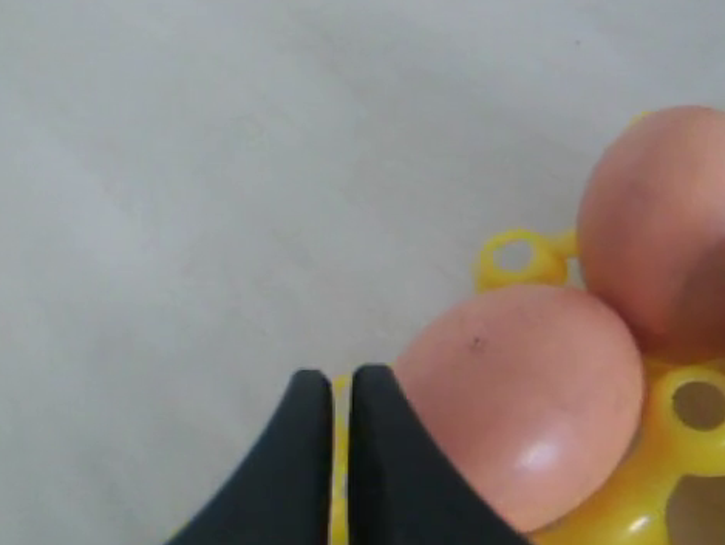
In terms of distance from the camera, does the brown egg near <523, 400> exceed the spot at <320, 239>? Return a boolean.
False
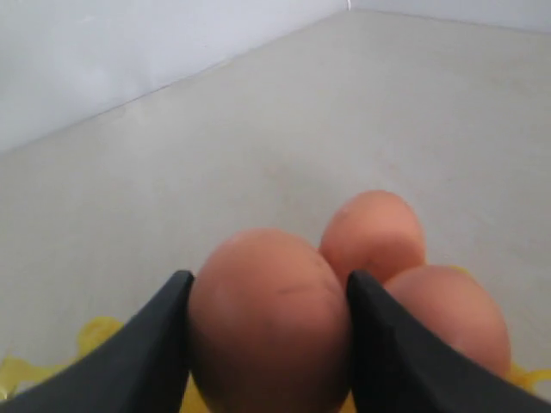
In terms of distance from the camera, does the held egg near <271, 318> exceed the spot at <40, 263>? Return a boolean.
False
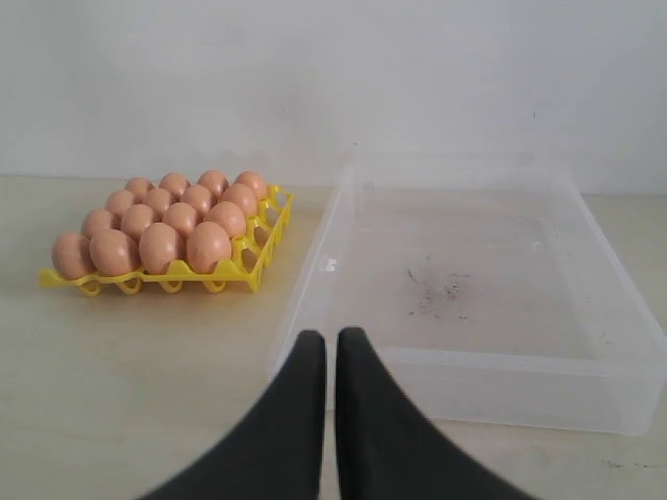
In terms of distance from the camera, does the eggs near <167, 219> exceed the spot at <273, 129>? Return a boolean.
False
